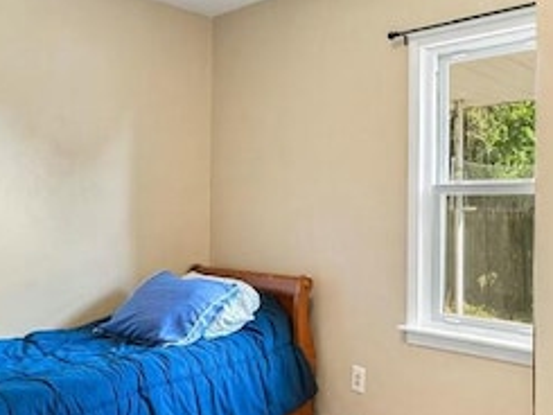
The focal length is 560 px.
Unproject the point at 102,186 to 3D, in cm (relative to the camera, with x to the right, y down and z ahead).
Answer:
(-90, -13, 332)

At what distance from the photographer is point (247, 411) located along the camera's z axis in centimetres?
259

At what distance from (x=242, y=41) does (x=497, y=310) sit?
2204 millimetres

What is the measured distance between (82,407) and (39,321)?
1.09 meters

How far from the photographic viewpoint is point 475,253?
2.44m

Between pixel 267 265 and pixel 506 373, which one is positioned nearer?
pixel 506 373

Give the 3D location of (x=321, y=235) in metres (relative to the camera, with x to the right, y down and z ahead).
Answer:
(0.28, 0.15, 2.99)

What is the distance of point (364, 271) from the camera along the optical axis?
278 centimetres

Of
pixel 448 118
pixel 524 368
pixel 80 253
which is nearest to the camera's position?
pixel 524 368

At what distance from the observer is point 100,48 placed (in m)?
3.29

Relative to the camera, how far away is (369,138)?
8.98 ft

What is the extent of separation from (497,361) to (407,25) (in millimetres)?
1597

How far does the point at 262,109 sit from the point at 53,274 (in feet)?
4.62

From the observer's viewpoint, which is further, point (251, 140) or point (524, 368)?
point (251, 140)

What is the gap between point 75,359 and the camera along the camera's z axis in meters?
2.48

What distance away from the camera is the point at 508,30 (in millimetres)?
2207

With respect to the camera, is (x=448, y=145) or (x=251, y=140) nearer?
(x=448, y=145)

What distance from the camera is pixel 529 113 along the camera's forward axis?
2.23 m

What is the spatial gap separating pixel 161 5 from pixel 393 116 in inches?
67.3

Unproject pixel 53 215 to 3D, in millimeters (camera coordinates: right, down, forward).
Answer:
(-1094, 32, 3170)

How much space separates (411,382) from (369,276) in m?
0.54

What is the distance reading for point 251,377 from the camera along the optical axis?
2.65m

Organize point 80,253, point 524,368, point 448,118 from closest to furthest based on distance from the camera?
1. point 524,368
2. point 448,118
3. point 80,253
